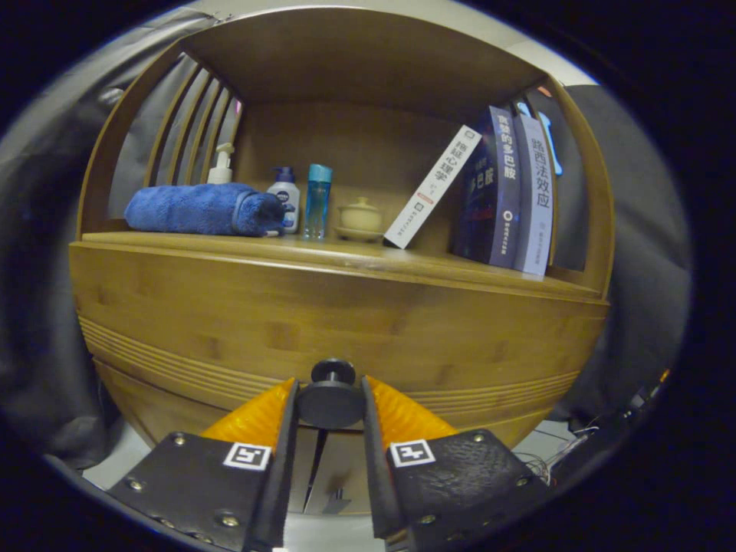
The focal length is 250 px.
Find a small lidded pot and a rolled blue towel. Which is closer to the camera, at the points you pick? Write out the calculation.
Small lidded pot: pixel (361, 218), depth ≈ 38.1 cm
Rolled blue towel: pixel (203, 208), depth ≈ 20.4 cm
Compare the depths: 20.4 < 38.1
Answer: rolled blue towel
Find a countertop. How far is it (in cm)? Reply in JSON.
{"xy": [371, 257], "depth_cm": 14.8}
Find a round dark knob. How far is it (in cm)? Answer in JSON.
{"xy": [330, 399], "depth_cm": 11.6}
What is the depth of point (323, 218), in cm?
42.5
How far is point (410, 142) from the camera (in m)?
0.441
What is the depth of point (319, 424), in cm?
11.6
